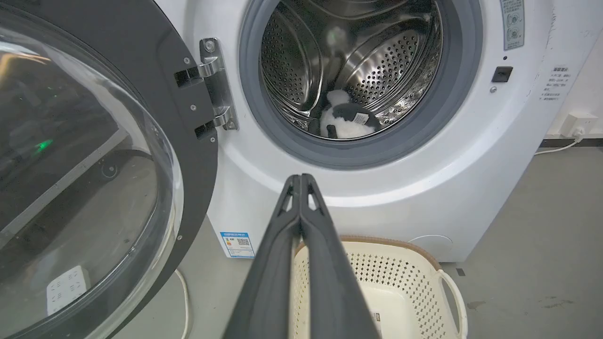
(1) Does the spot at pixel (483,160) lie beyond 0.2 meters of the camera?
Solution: Yes
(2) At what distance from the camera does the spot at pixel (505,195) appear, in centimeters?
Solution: It's 43.2 centimeters away.
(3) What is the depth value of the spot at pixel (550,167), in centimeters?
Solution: I'd estimate 83.6 centimeters.
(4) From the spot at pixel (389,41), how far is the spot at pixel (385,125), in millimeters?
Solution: About 271 millimeters, straight-line.
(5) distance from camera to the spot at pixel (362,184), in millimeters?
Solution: Approximately 454 millimeters.
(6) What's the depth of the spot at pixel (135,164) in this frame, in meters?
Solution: The camera is 0.273 meters from the spot at pixel (135,164).
